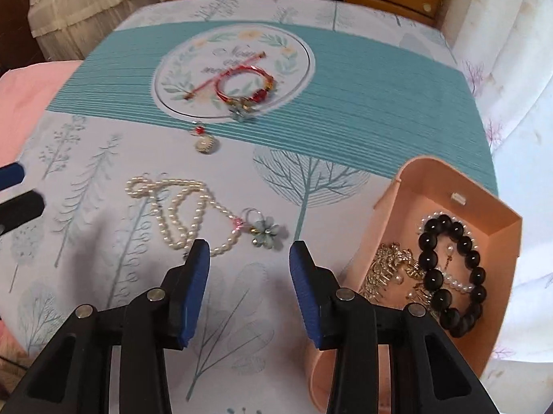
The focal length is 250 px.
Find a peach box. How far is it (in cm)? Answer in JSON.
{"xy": [423, 186], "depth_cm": 16.0}
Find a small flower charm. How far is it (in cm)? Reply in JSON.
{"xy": [265, 230], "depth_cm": 18.2}
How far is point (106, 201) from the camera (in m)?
0.21
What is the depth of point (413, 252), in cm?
15.0
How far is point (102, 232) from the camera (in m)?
0.20
